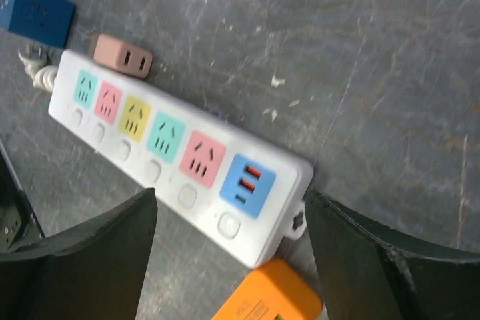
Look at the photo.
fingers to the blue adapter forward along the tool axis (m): 0.260
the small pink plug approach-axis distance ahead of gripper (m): 0.151
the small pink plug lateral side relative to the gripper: left
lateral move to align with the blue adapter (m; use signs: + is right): -0.230
